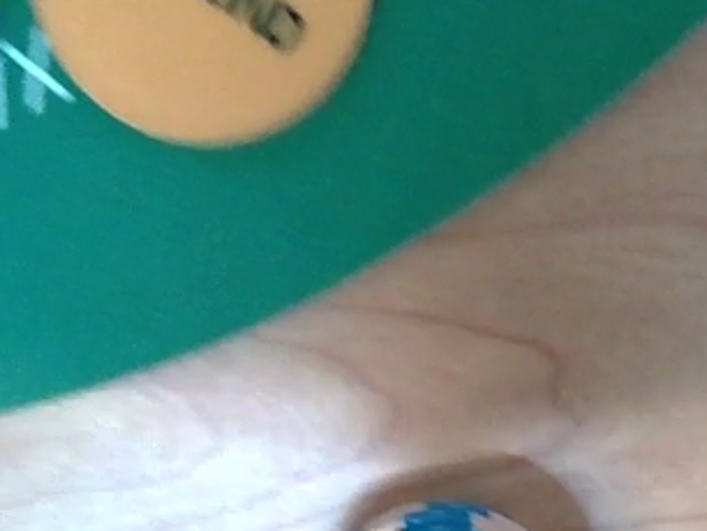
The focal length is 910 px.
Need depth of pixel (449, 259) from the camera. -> 0.139 m.
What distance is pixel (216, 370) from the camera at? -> 0.145 m.
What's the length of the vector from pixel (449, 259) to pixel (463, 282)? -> 0.004 m.
